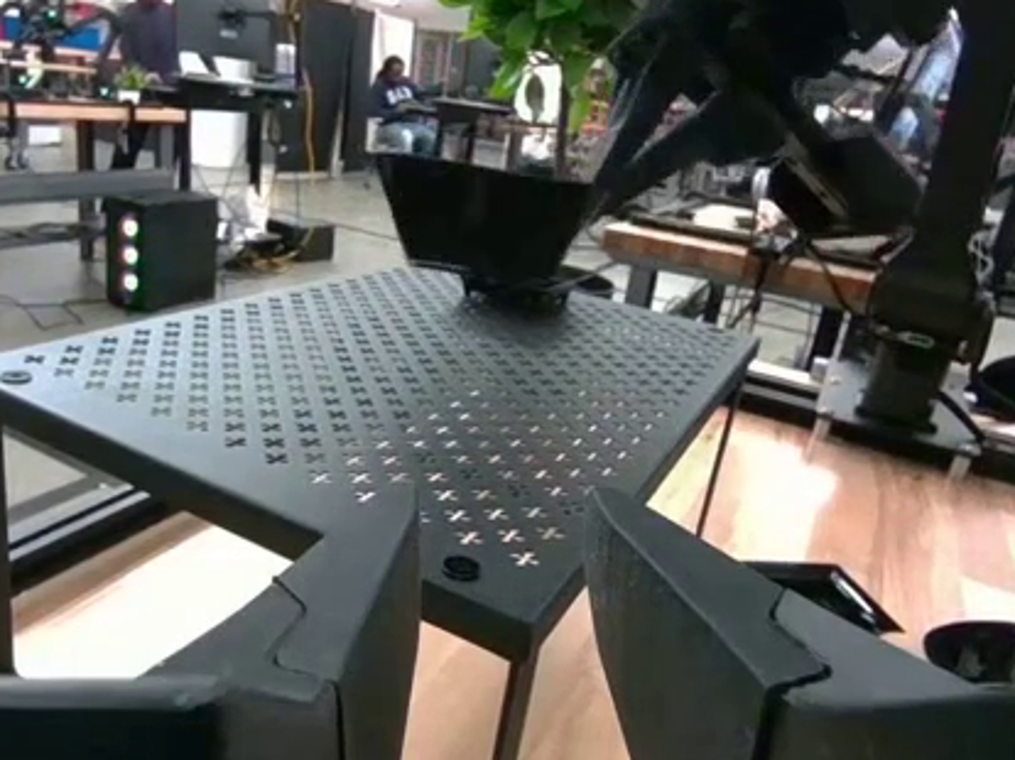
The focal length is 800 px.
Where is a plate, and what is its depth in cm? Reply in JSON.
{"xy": [491, 216], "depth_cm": 38.7}
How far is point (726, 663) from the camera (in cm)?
6.7
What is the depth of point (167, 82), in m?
3.165
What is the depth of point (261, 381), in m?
0.303
